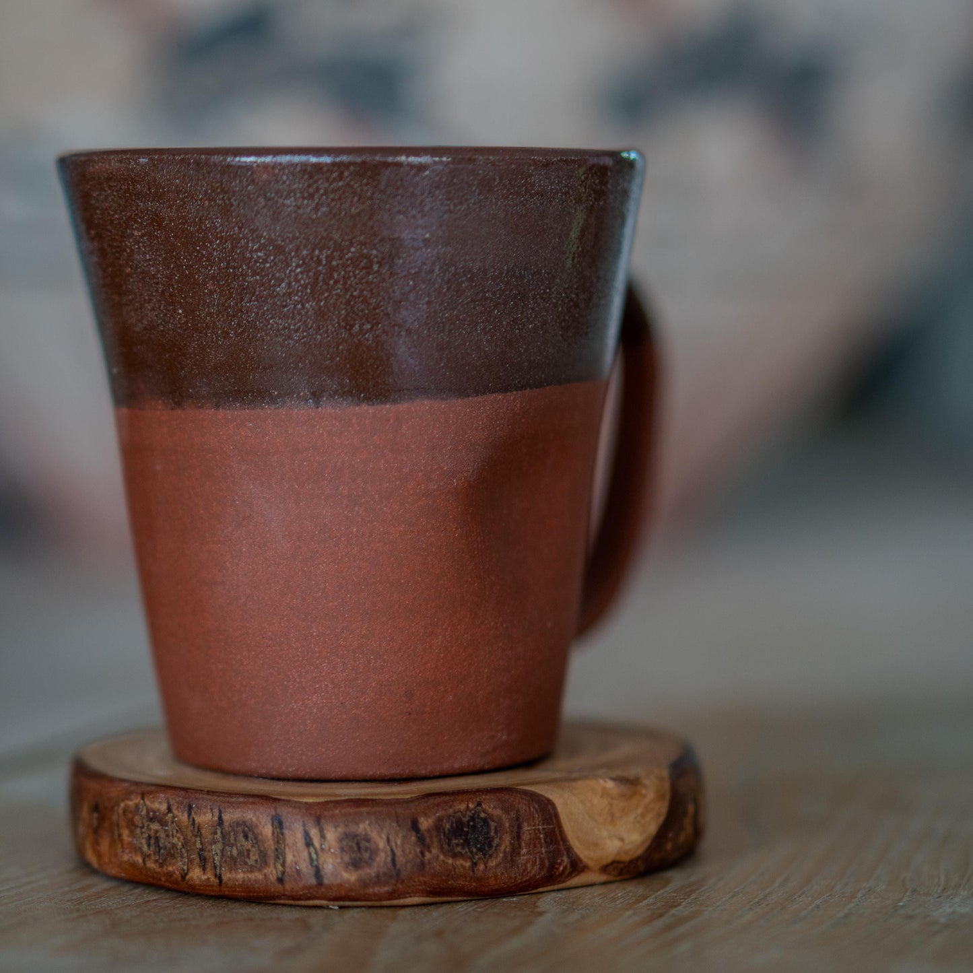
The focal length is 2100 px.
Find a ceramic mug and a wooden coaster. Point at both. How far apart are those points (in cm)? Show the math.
Ceramic mug: pixel (366, 440), depth ~ 33.4 cm
Wooden coaster: pixel (392, 825), depth ~ 32.5 cm
Offset across the image ~ 6.0 cm
Depth offset = 33.4 - 32.5 = 0.9 cm
Straight-line distance = sqrt(offset across the image**2 + depth offset**2) = sqrt(6.0**2 + 0.9**2) = 6.1 cm
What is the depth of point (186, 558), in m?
0.35
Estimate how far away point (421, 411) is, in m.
0.34
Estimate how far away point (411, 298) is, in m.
0.33
